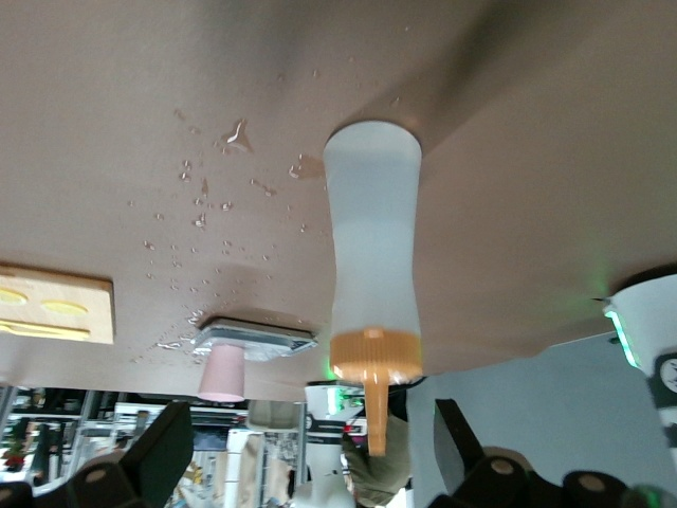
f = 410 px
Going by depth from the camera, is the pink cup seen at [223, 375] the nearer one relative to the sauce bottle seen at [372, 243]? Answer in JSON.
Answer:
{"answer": false}
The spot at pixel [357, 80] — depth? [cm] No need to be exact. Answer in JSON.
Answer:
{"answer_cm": 24}
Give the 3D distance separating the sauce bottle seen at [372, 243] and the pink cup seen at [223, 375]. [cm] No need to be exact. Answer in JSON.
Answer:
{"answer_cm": 53}
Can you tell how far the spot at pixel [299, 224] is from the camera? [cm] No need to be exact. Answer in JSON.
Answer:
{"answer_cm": 40}
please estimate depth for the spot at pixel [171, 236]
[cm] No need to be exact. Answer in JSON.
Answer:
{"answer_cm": 43}
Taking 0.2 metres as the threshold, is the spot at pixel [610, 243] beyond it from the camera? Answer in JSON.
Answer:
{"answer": true}
